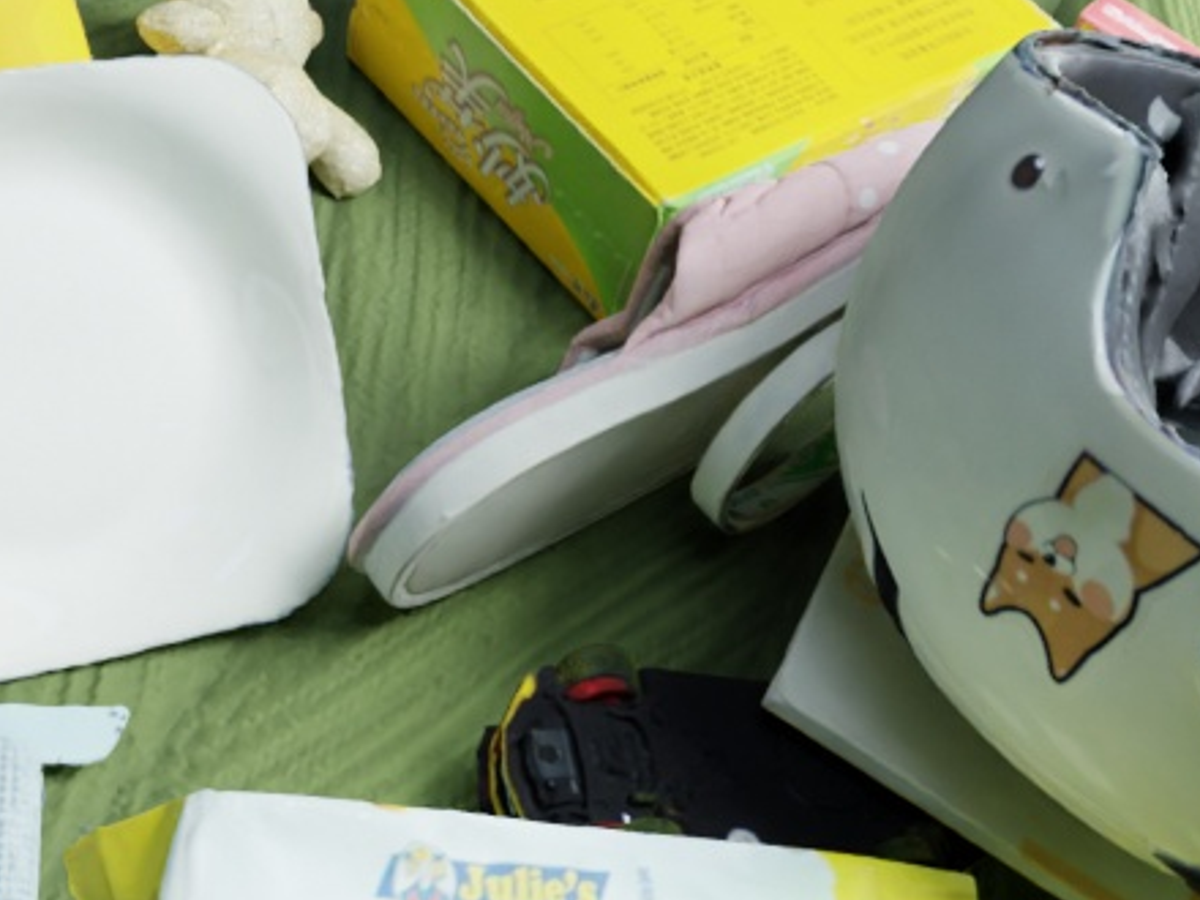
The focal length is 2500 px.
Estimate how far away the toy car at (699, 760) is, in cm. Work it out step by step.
Edge pixels: (476, 795), (980, 853)
Real size ~ 14.2 cm
Apparent size = sqrt((980 - 476)**2 + (853 - 795)**2) = 507 px
Distance from the camera = focal length * real size / apparent size = 2500 * 14.2 / 507 = 70.0 cm
